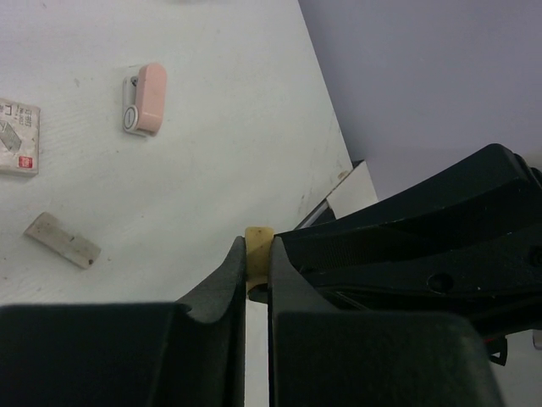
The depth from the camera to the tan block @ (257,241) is 14 cm.
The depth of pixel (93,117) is 30 cm.
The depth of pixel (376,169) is 72 cm.
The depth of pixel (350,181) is 67 cm.
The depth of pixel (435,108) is 61 cm.
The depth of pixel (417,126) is 64 cm.
